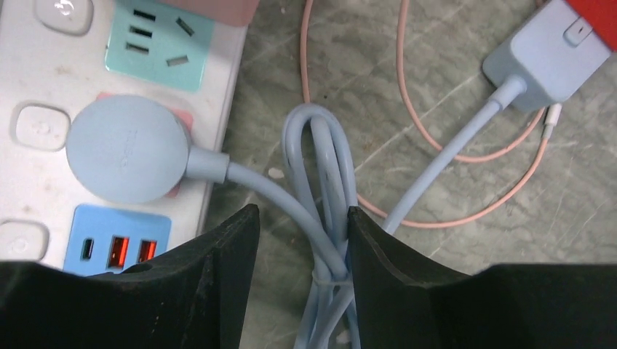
* **fingertip plane to the socket at pixel column 161, row 35 (cm):** 3
* **required lateral move for the socket at pixel column 161, row 35:** left
* **the round grey-blue plug offset from gripper (L/R) (cm; count left as positive):** +6
